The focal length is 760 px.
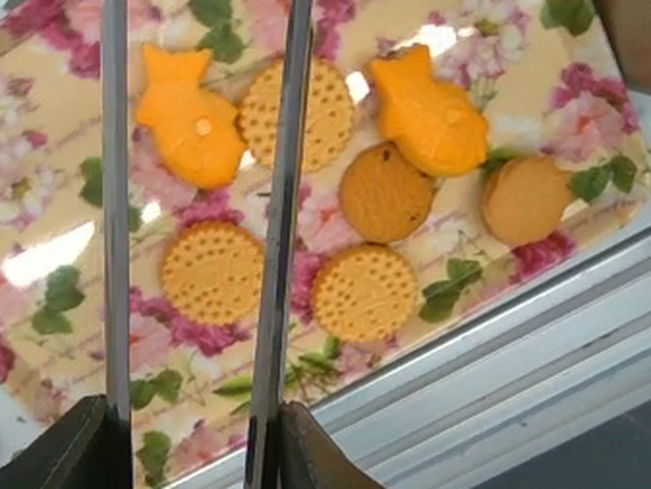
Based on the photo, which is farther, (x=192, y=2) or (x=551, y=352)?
(x=551, y=352)

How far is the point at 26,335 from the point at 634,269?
0.957 feet

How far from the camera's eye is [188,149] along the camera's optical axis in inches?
11.70

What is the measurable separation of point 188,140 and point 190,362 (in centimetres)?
11.2

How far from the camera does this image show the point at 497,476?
1.341 ft

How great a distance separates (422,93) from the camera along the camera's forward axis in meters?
0.311

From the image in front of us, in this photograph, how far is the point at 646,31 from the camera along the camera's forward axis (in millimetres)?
300

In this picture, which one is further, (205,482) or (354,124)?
(205,482)

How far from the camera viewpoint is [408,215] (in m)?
0.337

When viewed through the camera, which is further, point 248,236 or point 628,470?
point 628,470

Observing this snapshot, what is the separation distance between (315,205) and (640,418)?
0.707 ft

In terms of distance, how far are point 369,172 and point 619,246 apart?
0.134m

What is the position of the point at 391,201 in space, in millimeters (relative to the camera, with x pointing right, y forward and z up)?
(27, 332, 18)

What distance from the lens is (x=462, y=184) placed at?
0.346 m

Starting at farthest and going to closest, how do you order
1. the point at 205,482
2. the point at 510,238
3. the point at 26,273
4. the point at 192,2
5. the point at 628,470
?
the point at 628,470
the point at 205,482
the point at 510,238
the point at 26,273
the point at 192,2

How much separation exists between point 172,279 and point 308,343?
0.076 metres

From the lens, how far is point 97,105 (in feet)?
0.991

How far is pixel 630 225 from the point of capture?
37.5cm

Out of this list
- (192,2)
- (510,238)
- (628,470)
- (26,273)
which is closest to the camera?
(192,2)

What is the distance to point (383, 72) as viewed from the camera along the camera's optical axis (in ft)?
1.007

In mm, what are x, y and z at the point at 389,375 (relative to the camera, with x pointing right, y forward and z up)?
(31, 378, -65)

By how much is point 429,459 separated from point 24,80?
0.271 metres

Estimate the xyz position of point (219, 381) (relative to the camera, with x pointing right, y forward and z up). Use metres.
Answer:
(-0.052, 0.358, -0.066)
